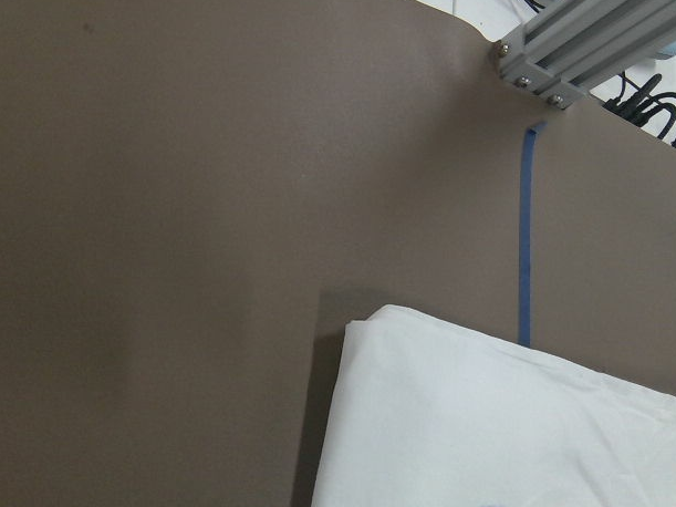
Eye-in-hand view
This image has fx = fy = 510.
depth reading for the point at [554, 43] (cm): 33.0
distance from camera to the point at [364, 109] (cm): 30.4
lens-to-point at [301, 116] distance (cm): 28.3
the point at [149, 418] to the point at [301, 116] dist (cm): 17.0
3D distance between the point at [364, 109] and the point at [571, 428] (cm): 23.1
front-most of the point at [131, 306], the point at [571, 428]: point at [131, 306]
the point at [197, 391] z-depth (cm): 22.3
